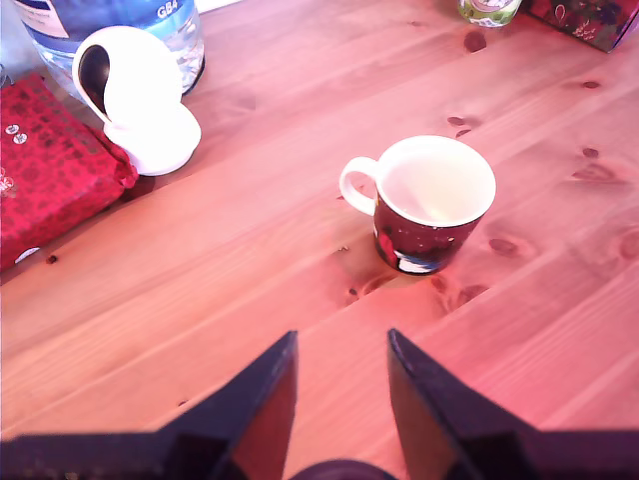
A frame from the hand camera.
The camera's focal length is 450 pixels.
point [614, 422] distance from viewpoint (inches) = 12
pixel of the table = [201, 260]
